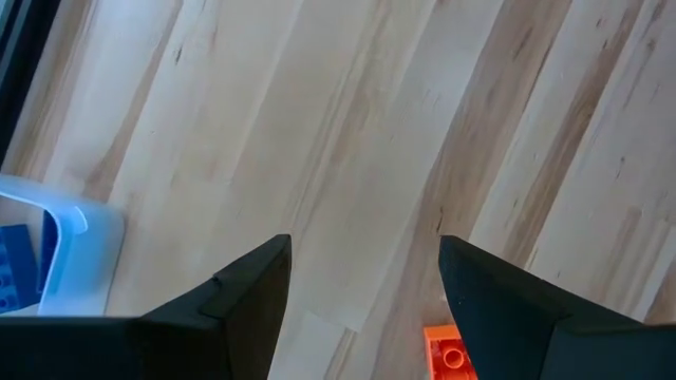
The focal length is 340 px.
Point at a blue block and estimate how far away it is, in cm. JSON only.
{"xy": [19, 296], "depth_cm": 26.0}
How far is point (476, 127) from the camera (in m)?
0.246
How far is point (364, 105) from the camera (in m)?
0.252
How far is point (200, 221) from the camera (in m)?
0.265
